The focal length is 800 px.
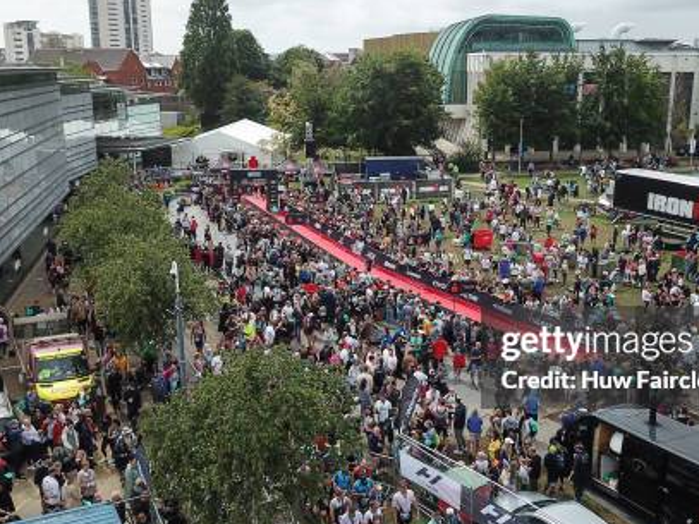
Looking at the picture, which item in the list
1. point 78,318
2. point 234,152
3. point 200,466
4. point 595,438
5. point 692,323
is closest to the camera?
point 200,466

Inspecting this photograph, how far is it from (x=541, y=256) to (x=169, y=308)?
15.6 metres

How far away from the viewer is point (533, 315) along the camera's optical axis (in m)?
20.4

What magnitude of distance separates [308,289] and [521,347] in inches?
350

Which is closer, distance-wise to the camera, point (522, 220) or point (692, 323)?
point (692, 323)

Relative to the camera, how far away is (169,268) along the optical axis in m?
19.4

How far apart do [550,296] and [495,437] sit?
1275cm

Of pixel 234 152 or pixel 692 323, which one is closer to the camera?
pixel 692 323

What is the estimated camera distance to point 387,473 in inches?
610

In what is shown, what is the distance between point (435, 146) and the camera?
68886mm

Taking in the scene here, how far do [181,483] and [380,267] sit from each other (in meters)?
18.9

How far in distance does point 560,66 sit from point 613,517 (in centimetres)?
5582

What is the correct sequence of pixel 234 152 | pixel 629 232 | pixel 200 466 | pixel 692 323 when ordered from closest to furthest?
pixel 200 466
pixel 692 323
pixel 629 232
pixel 234 152

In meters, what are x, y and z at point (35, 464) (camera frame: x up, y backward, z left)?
(-3.84, -15.52, 5.95)

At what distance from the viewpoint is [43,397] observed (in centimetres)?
1835

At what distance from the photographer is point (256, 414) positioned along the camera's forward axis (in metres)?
10.8

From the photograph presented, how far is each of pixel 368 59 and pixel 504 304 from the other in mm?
46913

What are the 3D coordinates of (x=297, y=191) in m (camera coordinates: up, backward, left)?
(4.20, -47.99, 3.05)

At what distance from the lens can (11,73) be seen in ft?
91.0

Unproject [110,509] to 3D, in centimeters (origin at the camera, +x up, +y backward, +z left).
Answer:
(-337, -1110, 324)

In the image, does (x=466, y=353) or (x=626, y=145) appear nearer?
(x=466, y=353)

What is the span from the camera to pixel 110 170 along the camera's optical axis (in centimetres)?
3335

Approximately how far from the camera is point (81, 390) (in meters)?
18.3
